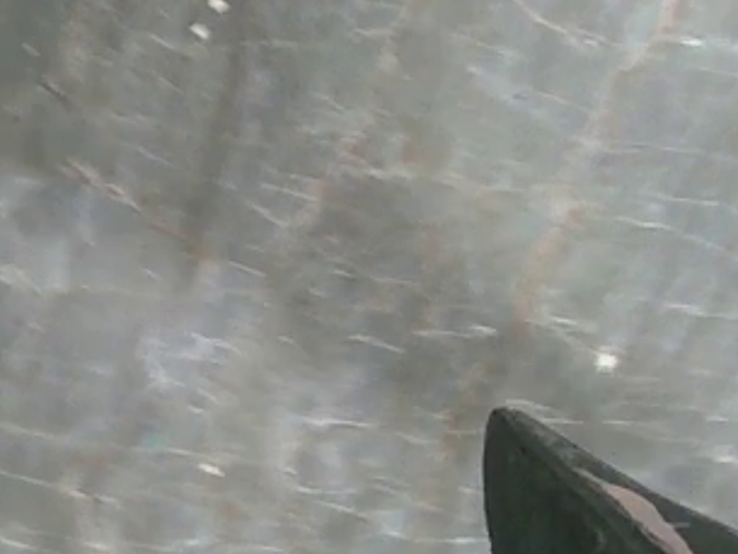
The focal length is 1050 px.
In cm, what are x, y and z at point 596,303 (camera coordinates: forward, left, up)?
(27.3, -5.6, -0.7)

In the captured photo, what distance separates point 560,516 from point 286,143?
154 mm

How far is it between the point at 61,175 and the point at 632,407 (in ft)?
0.518

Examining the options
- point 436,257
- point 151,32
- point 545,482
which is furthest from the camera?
point 436,257

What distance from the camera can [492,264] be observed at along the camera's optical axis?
0.875 feet

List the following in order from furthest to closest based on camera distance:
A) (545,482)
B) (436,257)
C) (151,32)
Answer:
(436,257) → (151,32) → (545,482)

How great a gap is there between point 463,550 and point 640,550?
0.204m

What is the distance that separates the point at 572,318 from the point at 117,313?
4.54 inches

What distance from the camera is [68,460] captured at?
0.275 metres

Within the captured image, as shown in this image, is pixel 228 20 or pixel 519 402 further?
pixel 519 402

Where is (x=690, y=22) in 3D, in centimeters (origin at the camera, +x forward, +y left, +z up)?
(25.2, -7.2, 5.8)

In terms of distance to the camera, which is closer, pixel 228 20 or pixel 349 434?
pixel 228 20

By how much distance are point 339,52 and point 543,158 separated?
0.181 ft

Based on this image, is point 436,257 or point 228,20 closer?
point 228,20

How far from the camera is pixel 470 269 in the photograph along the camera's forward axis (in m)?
0.267

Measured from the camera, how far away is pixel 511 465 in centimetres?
13.6

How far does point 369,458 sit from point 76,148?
112mm

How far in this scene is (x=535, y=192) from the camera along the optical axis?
0.262 metres

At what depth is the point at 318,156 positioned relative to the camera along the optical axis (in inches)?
10.01

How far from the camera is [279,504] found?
285mm

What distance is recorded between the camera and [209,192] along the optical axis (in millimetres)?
255

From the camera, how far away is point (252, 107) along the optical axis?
24.9cm

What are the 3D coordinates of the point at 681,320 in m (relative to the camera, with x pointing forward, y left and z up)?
(0.276, -0.077, -0.011)
